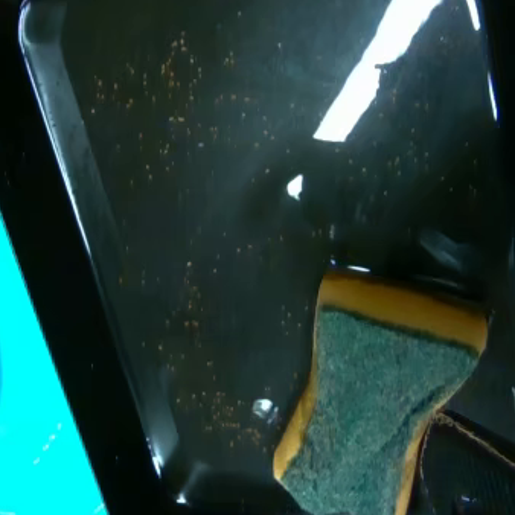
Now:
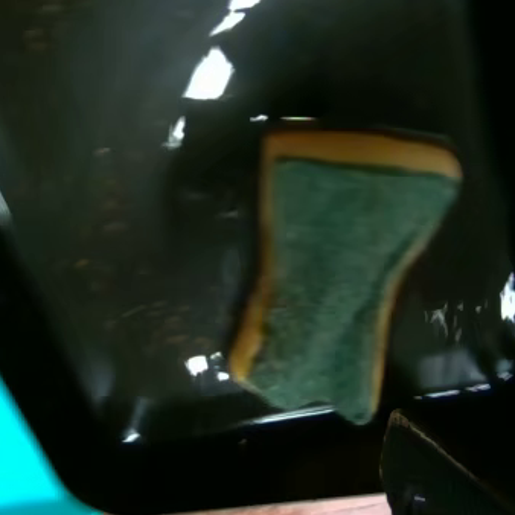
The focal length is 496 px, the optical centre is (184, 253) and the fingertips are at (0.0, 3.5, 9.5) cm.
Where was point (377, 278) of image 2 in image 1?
[403, 420]
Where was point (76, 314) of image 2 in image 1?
[152, 385]
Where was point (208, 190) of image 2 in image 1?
[274, 309]
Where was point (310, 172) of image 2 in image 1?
[349, 323]
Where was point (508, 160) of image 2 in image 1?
out of view
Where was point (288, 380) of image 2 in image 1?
[316, 489]
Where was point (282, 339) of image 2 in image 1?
[316, 452]
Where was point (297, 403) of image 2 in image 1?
[324, 511]
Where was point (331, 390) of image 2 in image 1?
[356, 506]
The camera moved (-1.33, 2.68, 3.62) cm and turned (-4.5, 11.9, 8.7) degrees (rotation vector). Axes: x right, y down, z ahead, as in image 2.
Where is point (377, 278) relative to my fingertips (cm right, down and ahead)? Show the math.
In image 1: (403, 420)
Lens distortion: small
Without the rotation = (403, 420) rotated by (4.5, -11.9, -8.7) degrees = (303, 344)
Shift in x = 303 - 377 = -74 px
Pixels from centre = 303 - 184 = 119 px
Depth = (focal length * move right - pixels from centre * move ahead) / shift = (496 * (-1.33) - 119 * 3.62) / (-74) = (-659.68 - 430.78) / (-74) = -1090.46 / (-74) = 14.7 cm
Right of the camera = (x - centre x) * depth / focal length = (377 - 184) * 14.7 / 496 = 5.7 cm
Down from the camera = (y - centre y) * depth / focal length = (278 - 253) * 14.7 / 496 = 0.7 cm
From the fingertips = (right, down, depth) - fingertips = (5.7, 0.7, 14.7) - (0.0, 3.5, 9.5) = (5.7, -2.8, 5.2) cm
Would the fingertips close on that exact spot? no
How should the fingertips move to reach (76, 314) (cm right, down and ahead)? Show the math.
In image 1: (152, 385)
Lens distortion: small
Without the rotation = (152, 385) rotated by (4.5, -11.9, -8.7) degrees = (66, 359)
Shift in y = 359 - 314 = 45 px
Pixels from centre = 359 - 253 = 106 px
Depth = (focal length * move down - pixels from centre * move ahead) / shift = (496 * 2.68 - 106 * 3.62) / 45 = (1329.28 - 383.72) / 45 = 945.56 / 45 = 21.0 cm
Right of the camera = (x - centre x) * depth / focal length = (76 - 184) * 21.0 / 496 = -4.6 cm
Down from the camera = (y - centre y) * depth / focal length = (314 - 253) * 21.0 / 496 = 2.6 cm
From the fingertips = (right, down, depth) - fingertips = (-4.6, 2.6, 21.0) - (0.0, 3.5, 9.5) = (-4.6, -0.9, 11.5) cm
Would the fingertips close on that exact spot? no
